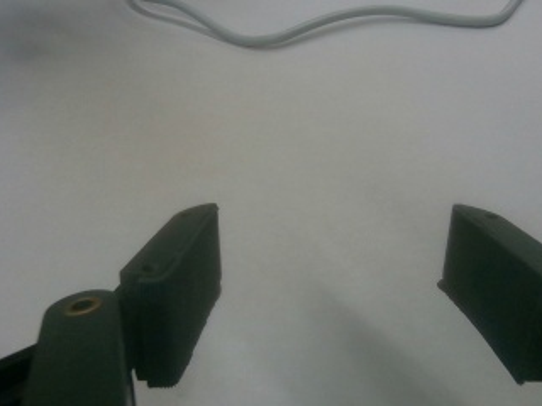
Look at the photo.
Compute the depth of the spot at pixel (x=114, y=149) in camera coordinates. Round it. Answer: 24cm
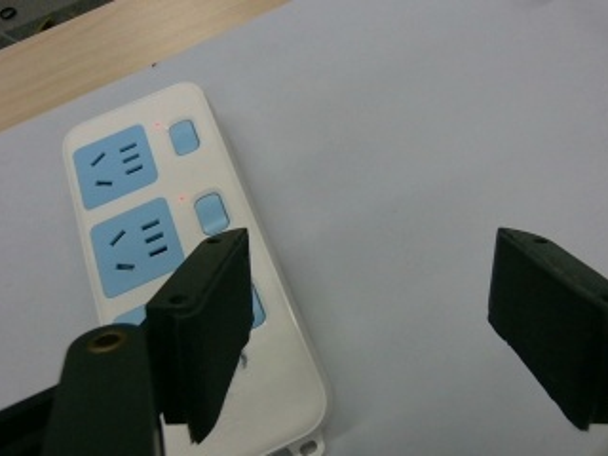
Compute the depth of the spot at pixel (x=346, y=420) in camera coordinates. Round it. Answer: 16cm
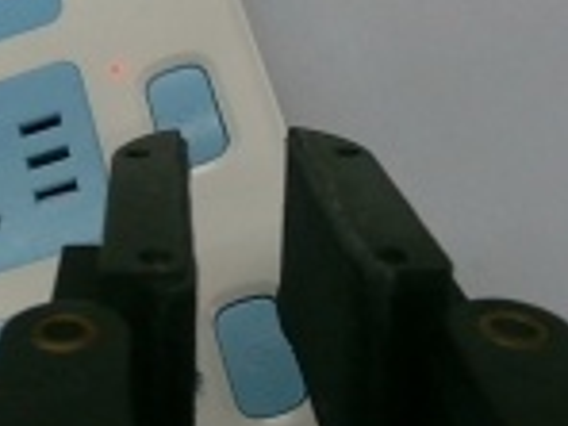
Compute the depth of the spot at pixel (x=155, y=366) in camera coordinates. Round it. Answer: 8cm
